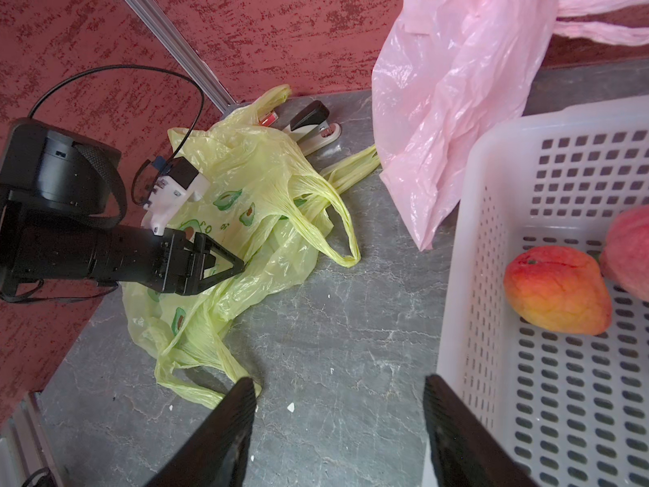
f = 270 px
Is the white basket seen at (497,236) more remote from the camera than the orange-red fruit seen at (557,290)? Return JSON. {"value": true}
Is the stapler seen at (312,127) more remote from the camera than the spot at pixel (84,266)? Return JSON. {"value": true}
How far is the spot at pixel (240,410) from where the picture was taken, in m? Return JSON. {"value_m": 0.080}
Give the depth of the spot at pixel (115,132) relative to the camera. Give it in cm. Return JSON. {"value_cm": 58.6}
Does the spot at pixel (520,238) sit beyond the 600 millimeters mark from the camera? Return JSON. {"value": false}
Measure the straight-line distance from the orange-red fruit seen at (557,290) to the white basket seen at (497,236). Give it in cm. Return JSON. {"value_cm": 6.5}
